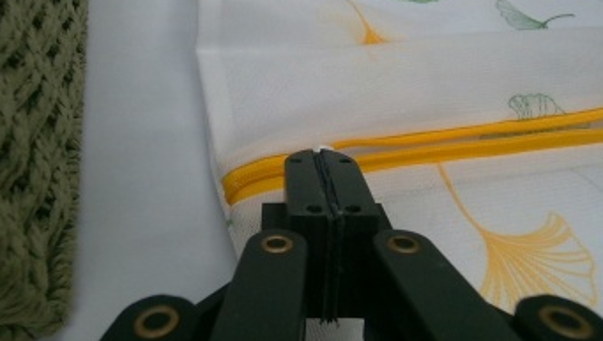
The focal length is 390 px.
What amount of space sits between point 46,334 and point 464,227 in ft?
0.381

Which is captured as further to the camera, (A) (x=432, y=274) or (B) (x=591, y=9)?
(B) (x=591, y=9)

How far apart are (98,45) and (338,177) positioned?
0.136m

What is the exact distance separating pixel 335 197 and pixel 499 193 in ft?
0.251

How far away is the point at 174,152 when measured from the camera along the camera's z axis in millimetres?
134

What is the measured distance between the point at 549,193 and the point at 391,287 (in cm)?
10.3

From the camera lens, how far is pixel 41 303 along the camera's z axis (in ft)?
0.271

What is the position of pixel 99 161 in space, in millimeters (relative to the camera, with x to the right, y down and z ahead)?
(-69, -3, 126)

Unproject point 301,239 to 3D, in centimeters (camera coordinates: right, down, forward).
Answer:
(0.0, 1.3, 7.5)

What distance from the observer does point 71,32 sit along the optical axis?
14.0 centimetres

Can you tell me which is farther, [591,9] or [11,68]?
[591,9]

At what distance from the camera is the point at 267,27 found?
0.178m

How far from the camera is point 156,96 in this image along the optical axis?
0.150 meters

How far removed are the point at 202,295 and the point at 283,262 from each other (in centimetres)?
4.1

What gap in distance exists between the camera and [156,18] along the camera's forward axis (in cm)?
18.4

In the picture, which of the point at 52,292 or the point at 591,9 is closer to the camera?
the point at 52,292

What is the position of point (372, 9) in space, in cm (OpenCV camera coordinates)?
(3.8, -8.8, 20.9)

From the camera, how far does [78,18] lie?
155 mm

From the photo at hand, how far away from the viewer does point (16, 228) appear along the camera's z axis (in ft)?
0.249

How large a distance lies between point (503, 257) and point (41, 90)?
0.443 feet

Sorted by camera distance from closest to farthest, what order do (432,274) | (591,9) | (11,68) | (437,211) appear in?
(432,274) < (11,68) < (437,211) < (591,9)

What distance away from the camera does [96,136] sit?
0.133 meters

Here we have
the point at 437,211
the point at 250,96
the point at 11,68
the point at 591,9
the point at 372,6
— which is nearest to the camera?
the point at 11,68
